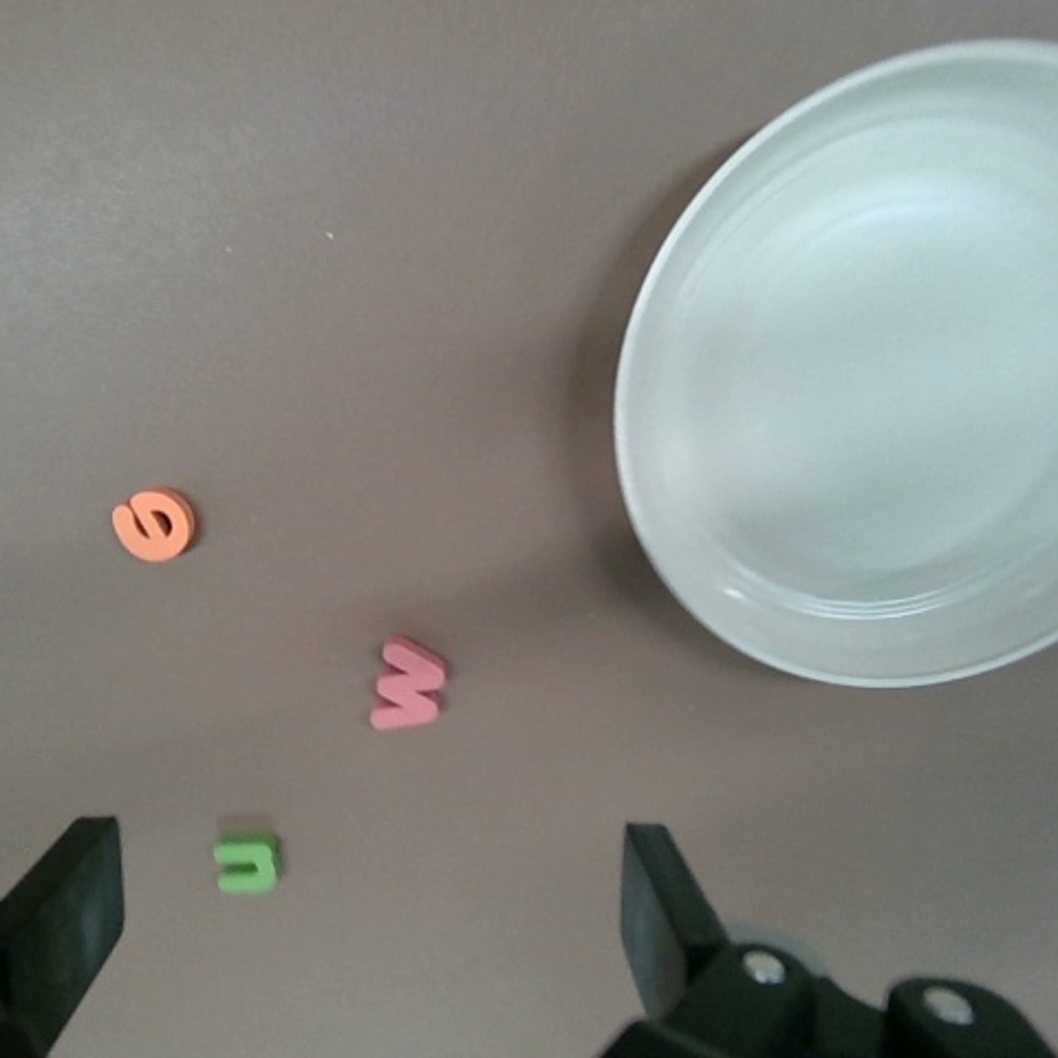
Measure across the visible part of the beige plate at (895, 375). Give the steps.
Physical span ≈ 19.6 cm
Edge pixels: (875, 67), (875, 686)
Span in pixels = 686 − 67 = 619 px
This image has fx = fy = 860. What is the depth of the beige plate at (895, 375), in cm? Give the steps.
Depth = focal length × physical span ÷ span in pixels = 860 × 19.6 ÷ 619 = 27.2 cm
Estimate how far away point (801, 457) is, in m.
0.29
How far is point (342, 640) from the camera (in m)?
0.32
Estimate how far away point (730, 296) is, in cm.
27.4
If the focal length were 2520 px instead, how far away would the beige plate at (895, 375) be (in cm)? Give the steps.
Depth = focal length × physical span ÷ span in pixels = 2520 × 19.6 ÷ 619 = 79.8 cm
